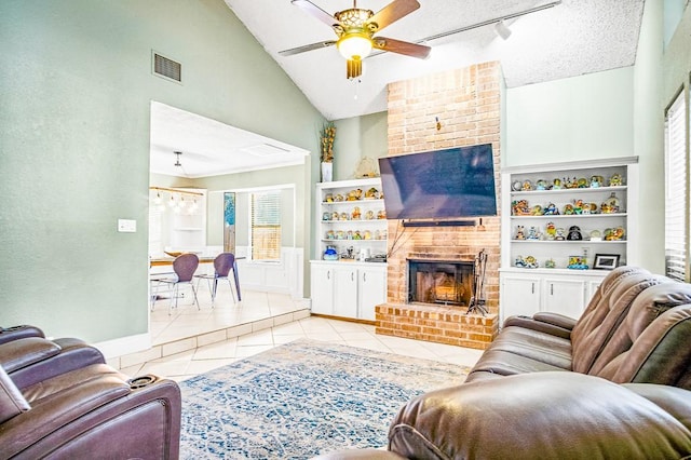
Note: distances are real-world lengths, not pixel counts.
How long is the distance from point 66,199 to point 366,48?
2.76 m

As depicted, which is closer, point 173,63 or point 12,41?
point 12,41

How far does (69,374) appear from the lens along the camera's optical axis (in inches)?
75.7

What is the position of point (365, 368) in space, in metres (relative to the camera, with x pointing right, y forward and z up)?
(0.18, 3.53, -1.28)

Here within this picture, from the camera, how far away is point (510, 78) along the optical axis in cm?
478

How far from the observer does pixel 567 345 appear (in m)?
2.48

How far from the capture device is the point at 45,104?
121 inches

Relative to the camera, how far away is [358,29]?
281cm

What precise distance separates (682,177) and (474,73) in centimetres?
274

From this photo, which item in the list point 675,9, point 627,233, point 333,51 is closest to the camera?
point 675,9

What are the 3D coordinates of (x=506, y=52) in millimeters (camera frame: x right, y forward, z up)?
(1880, 4449, 2068)

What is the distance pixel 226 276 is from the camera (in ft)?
20.5

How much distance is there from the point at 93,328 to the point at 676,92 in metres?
4.81

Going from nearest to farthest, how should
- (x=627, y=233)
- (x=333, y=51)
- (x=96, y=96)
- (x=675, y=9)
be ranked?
(x=675, y=9) < (x=96, y=96) < (x=627, y=233) < (x=333, y=51)

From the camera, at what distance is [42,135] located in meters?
3.06

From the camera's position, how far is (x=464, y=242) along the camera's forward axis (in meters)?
4.79

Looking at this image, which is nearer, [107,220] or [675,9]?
[675,9]

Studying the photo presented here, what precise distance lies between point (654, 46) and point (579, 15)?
0.99m

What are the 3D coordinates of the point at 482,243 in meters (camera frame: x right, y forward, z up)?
(1.68, 4.69, -0.17)

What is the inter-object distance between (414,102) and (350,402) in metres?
3.84

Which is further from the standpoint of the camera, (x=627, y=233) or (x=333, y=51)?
(x=333, y=51)

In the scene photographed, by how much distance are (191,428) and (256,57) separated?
4339 mm

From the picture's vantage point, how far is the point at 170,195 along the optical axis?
8117mm
